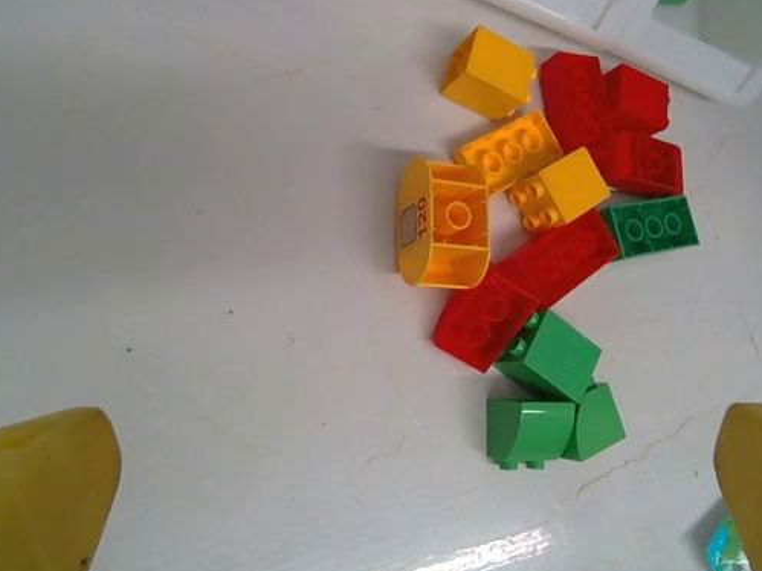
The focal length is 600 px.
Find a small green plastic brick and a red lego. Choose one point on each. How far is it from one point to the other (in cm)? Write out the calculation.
Small green plastic brick: pixel (529, 432), depth ≈ 28.5 cm
Red lego: pixel (481, 321), depth ≈ 29.8 cm
Gap across the image ≈ 5.5 cm
Depth gap = 29.8 − 28.5 = 1.3 cm
Straight-line distance = √(gap across the image² + depth gap²) = √(5.5² + 1.3²) = 5.7 cm
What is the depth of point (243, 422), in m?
0.260
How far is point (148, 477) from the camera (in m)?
0.241
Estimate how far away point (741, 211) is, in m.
0.422
